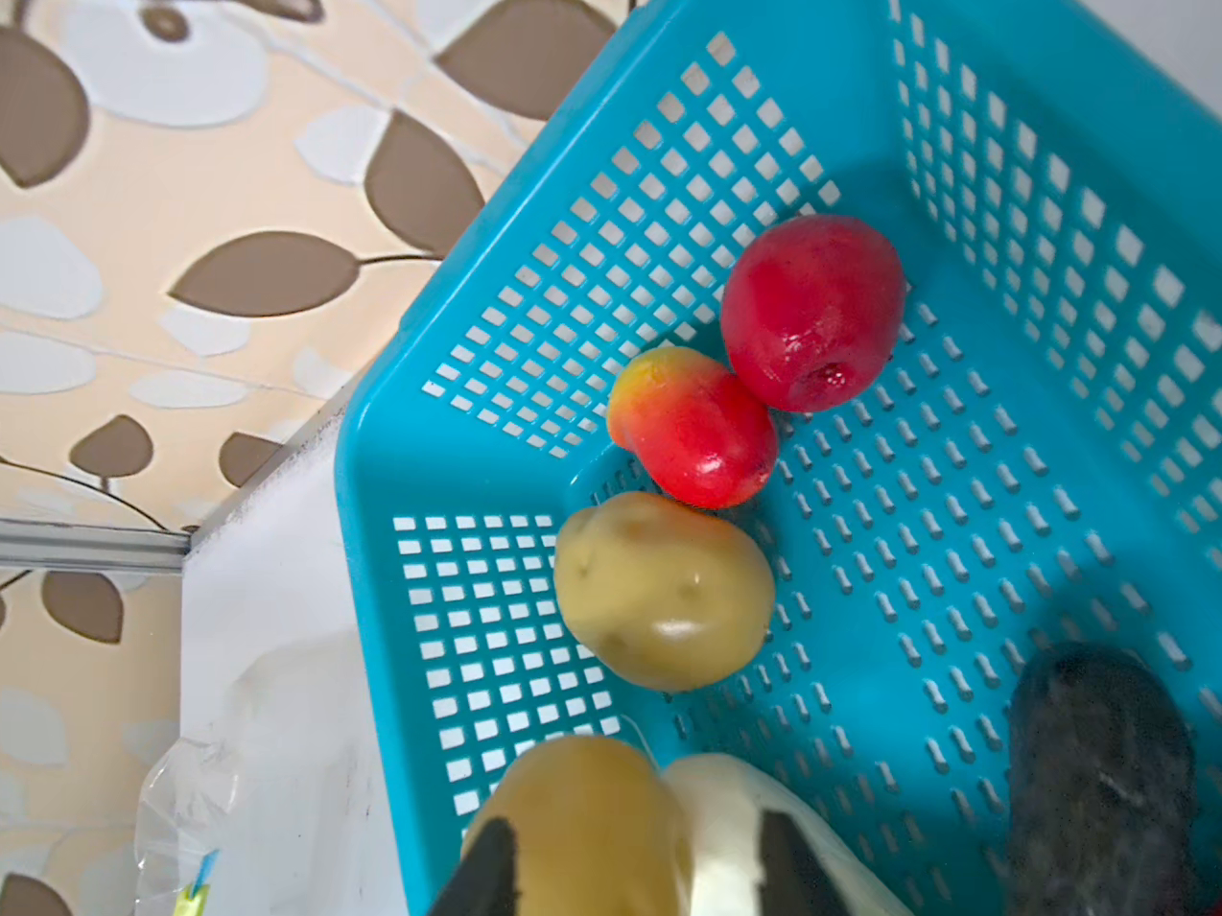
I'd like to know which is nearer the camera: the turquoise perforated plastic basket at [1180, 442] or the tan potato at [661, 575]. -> the turquoise perforated plastic basket
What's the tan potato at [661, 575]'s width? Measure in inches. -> about 3.3 inches
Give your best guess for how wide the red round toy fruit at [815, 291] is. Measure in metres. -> about 0.055 metres
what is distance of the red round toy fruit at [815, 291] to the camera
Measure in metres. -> about 0.196 metres
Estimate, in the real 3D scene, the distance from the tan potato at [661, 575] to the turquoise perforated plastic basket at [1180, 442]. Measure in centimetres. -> about 15.0 centimetres
